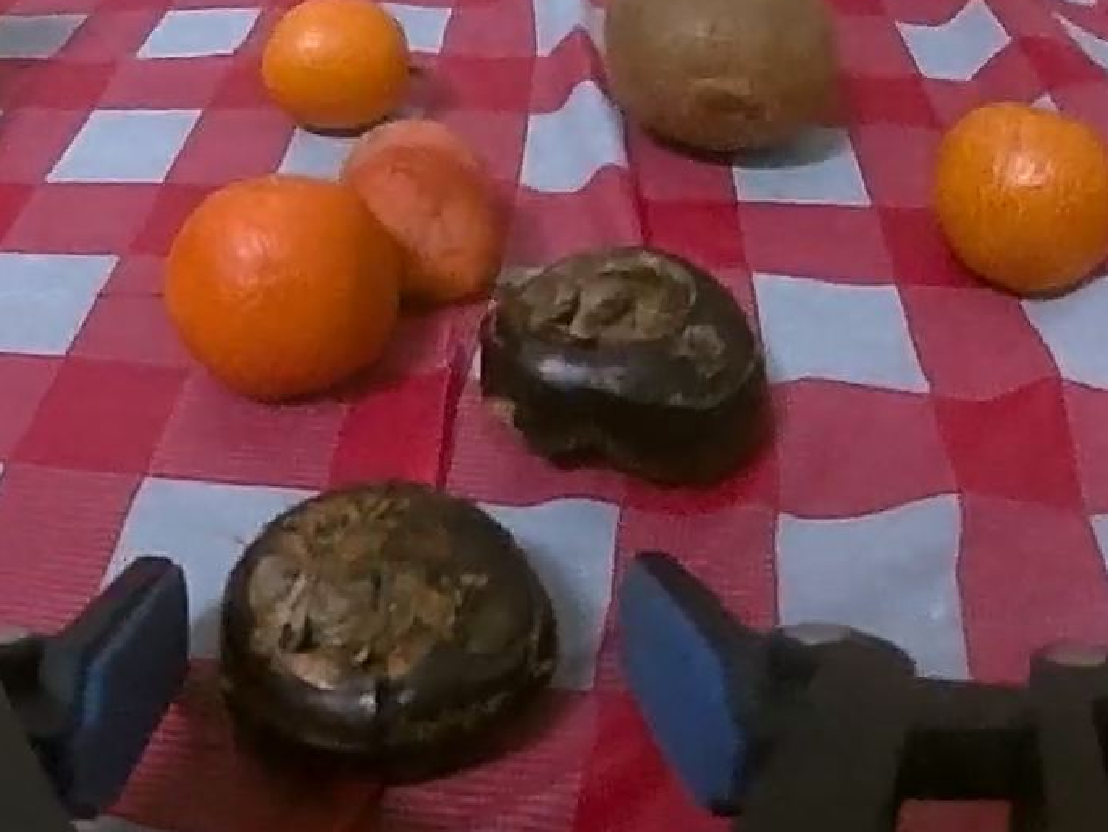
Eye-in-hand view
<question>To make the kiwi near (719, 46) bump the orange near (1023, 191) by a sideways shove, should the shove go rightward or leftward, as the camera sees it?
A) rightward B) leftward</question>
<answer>A</answer>
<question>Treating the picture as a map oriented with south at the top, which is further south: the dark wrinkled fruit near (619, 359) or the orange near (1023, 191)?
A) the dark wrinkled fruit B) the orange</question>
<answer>B</answer>
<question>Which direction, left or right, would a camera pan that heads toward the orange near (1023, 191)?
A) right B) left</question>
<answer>A</answer>
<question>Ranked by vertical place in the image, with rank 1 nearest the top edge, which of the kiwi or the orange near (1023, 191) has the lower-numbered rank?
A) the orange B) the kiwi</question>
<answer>B</answer>
